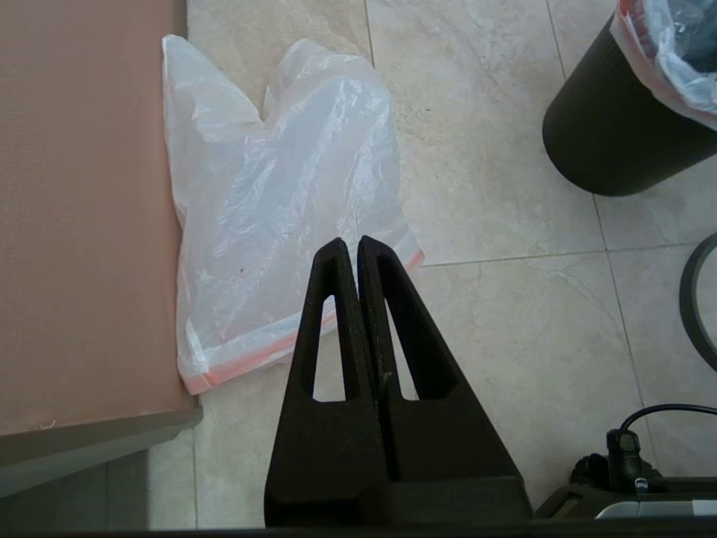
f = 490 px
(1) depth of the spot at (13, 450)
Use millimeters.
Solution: 257 mm
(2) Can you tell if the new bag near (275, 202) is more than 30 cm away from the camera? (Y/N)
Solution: Y
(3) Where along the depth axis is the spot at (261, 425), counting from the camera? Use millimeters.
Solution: 661 mm
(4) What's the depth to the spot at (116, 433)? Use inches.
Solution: 15 in
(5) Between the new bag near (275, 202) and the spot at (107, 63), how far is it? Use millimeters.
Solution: 225 mm
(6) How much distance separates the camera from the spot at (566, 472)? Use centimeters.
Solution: 67 cm
